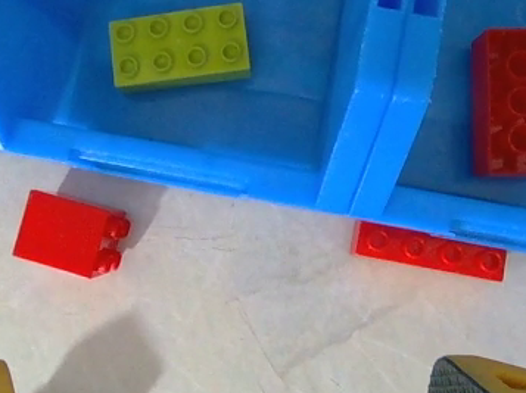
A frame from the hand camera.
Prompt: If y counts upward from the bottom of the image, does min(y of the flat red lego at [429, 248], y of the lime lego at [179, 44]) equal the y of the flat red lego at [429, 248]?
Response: yes

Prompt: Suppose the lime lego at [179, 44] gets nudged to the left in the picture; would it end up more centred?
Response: no

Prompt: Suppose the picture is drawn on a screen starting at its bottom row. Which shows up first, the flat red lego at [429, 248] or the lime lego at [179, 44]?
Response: the flat red lego

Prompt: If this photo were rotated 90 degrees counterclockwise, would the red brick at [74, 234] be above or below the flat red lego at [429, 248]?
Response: below

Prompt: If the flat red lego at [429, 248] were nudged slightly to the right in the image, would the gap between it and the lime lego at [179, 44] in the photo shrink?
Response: no

